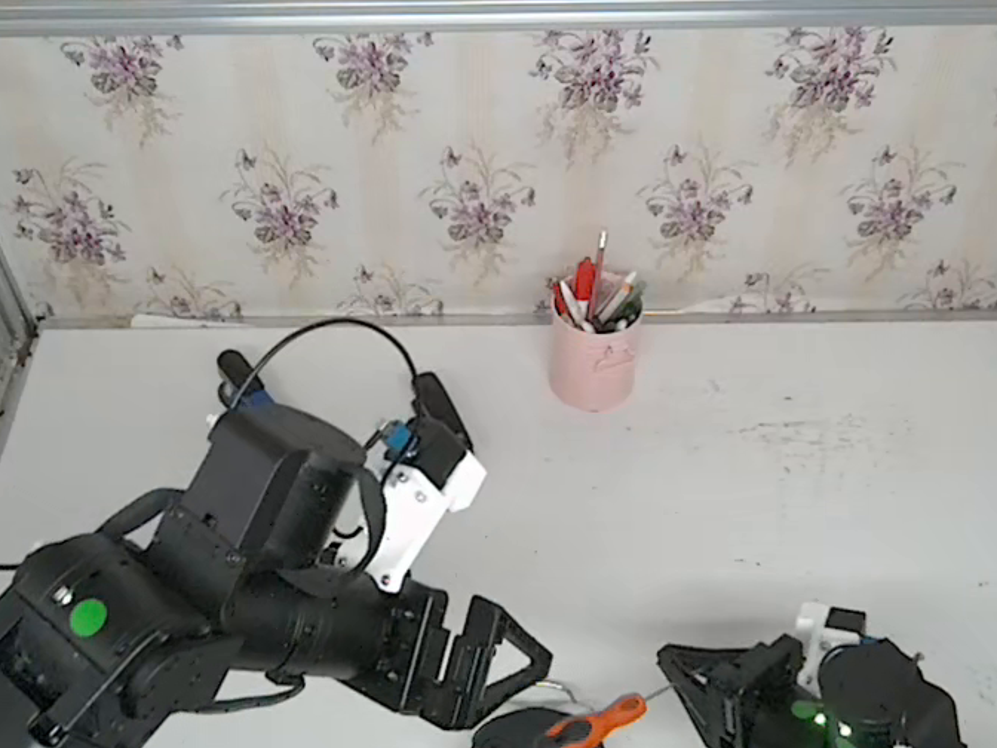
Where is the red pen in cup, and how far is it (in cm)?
(586, 270), 109.6 cm
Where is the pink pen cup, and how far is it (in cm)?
(594, 349), 108.5 cm
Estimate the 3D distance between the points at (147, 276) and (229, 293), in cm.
9.1
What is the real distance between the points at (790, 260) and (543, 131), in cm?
33.1
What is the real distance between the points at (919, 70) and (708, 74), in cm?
20.4
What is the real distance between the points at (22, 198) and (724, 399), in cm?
77.3
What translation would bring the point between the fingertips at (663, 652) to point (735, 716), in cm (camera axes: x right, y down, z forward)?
3.1, 2.1, -9.5
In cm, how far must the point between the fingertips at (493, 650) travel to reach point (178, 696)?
23.0
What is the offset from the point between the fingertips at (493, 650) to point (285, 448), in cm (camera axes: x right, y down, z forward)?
-8.8, -12.3, -17.5
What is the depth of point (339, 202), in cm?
115.7
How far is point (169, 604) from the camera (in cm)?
43.7
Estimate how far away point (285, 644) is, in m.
0.516
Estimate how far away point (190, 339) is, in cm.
124.8
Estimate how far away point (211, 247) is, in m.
1.184
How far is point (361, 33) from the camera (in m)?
1.017
